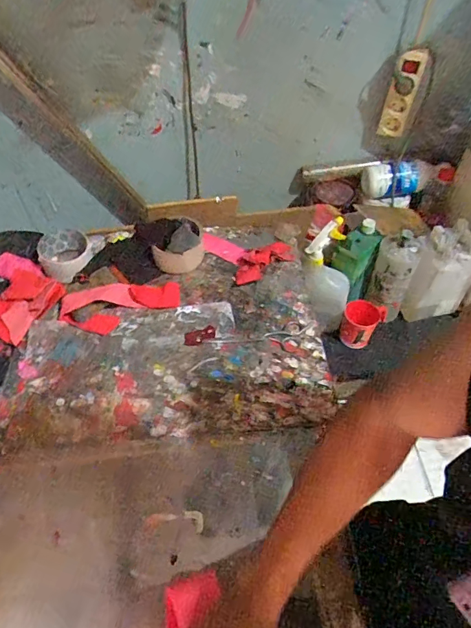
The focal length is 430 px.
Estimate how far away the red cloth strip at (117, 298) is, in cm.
68.2
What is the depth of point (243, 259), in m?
0.739
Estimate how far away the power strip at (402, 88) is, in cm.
82.3
